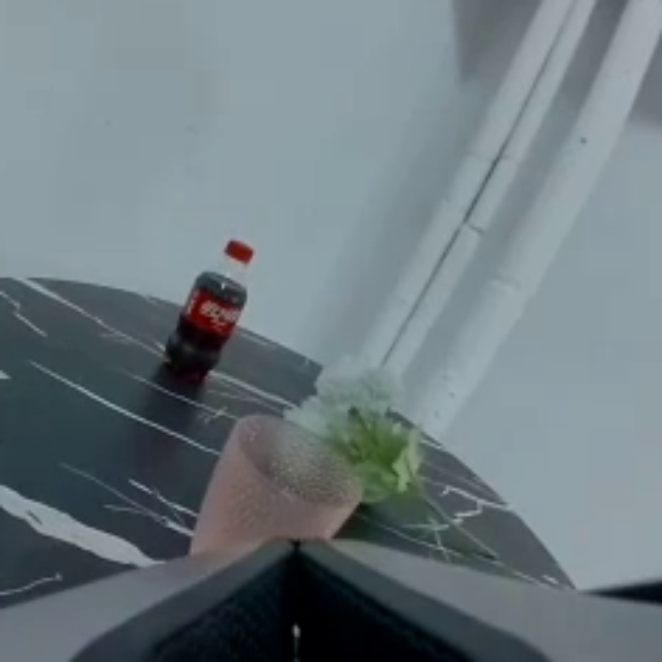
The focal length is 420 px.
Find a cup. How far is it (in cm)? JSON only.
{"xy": [270, 483], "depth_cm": 19.3}
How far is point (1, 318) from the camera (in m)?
0.384
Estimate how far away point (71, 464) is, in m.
0.267
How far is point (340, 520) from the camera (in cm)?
20.6
